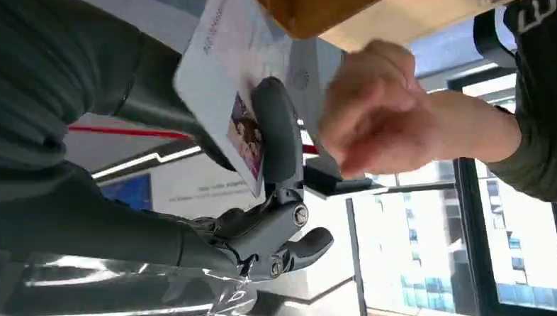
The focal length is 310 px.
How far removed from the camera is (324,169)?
123.6 cm

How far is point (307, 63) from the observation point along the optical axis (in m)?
1.298

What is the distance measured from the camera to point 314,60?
1278 millimetres

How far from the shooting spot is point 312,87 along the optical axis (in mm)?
1279

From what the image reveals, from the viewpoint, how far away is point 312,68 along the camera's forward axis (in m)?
1.280

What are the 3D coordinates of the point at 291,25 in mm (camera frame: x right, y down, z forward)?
(10, -100, 232)

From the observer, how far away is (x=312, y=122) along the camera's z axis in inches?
49.85

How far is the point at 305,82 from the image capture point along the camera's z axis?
1.301 meters

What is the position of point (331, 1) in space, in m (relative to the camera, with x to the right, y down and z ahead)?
(0.036, -0.106, 0.208)

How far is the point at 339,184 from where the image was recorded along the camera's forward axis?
117.9 cm
